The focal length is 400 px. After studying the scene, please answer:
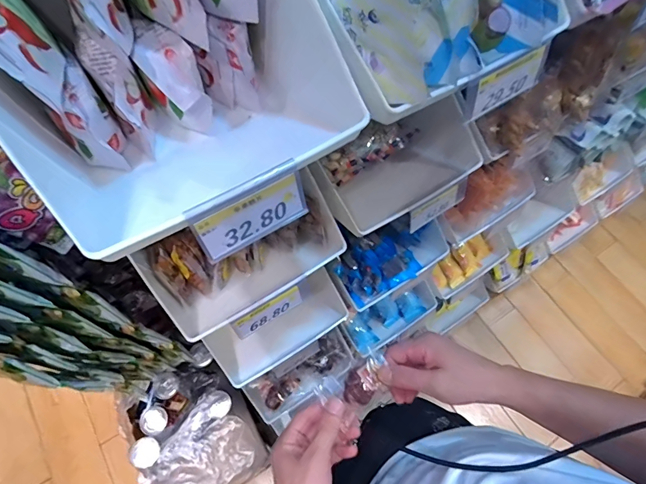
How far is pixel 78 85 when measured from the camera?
0.986 ft

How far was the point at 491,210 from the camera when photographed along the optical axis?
754 mm

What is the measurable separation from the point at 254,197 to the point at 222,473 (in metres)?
0.713

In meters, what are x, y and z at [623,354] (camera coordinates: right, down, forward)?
(1.161, 0.432, 1.512)

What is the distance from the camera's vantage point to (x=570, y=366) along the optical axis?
4.912 ft

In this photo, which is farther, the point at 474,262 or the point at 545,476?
the point at 474,262

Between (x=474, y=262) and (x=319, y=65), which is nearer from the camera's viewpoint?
(x=319, y=65)

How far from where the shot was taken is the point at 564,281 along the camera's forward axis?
1.638 m

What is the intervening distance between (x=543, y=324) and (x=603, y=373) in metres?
0.260

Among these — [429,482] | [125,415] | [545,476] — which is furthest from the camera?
[125,415]

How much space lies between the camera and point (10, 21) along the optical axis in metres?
0.255

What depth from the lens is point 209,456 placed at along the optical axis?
2.589ft

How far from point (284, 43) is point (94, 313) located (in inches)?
13.60

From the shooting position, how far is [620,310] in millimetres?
1598

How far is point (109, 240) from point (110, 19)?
153 millimetres

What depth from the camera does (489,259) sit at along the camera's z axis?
3.052 feet

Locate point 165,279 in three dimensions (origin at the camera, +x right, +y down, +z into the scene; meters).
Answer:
(-0.177, 0.042, 0.450)

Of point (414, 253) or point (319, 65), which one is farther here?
point (414, 253)

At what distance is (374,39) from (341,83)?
39 mm

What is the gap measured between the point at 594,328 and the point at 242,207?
175.8 centimetres

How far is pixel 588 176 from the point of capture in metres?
1.046

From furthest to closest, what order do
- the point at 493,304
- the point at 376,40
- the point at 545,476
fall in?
1. the point at 493,304
2. the point at 545,476
3. the point at 376,40

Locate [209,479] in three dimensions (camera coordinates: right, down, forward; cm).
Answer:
(-21.7, 45.9, 77.3)
